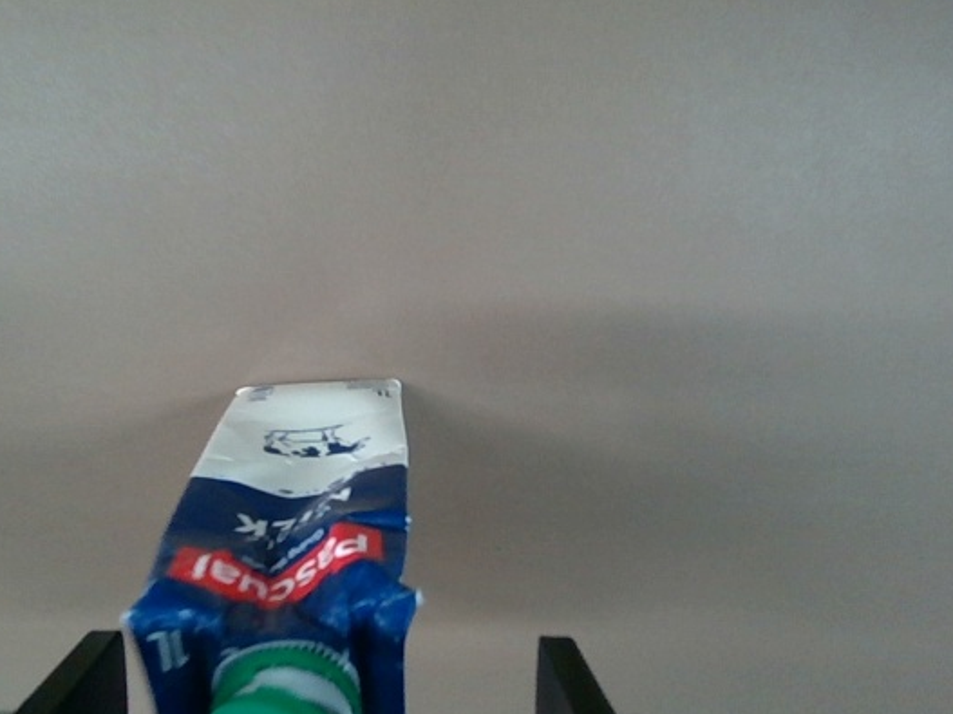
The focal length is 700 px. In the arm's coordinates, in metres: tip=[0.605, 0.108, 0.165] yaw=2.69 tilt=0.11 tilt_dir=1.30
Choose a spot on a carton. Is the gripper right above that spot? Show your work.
Carton: at (293, 550)
Going straight down, the gripper lands at: (338, 653)
Offset right in the image ≈ -0.010 m
Offset up in the image ≈ 0.022 m
Image right, in the arm's axes = (cos(yaw), sin(yaw)) = (cos(2.69), sin(2.69)) = (-0.900, 0.436)
Image up, in the arm's axes = (-sin(yaw), cos(yaw)) = (-0.436, -0.900)
Move = offset right · image right + offset up · image up = -0.010 · (-0.900, 0.436) + 0.022 · (-0.436, -0.900) = (-0.001, -0.024) m
New position = tip + move = (0.605, 0.108) + (-0.001, -0.024) = (0.604, 0.084) m
Distance to move = √((-0.001)² + (-0.024)²) = 0.024 m
Lined up (within 0.02 m)? 0.024 ≥ 0.02, so no
